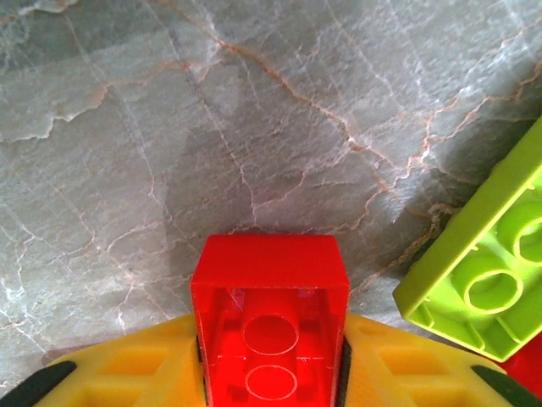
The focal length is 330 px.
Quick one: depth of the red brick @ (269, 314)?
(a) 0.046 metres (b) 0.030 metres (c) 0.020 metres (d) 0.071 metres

(d) 0.071 metres

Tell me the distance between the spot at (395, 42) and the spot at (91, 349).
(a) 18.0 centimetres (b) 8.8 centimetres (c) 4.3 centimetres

(b) 8.8 centimetres

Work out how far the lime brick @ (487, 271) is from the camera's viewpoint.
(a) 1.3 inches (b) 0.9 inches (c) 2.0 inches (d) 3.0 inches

(d) 3.0 inches

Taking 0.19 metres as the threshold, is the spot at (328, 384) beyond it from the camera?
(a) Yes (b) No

(b) No

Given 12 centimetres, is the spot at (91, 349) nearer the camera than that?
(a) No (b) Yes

(b) Yes

